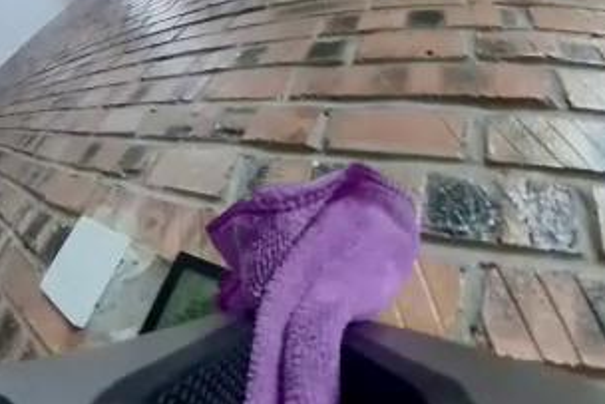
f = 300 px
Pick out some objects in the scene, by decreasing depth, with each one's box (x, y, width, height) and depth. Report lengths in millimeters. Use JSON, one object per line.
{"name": "white rectangular plate", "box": [40, 217, 91, 109], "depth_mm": 248}
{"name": "black framed panel", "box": [139, 253, 88, 81], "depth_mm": 186}

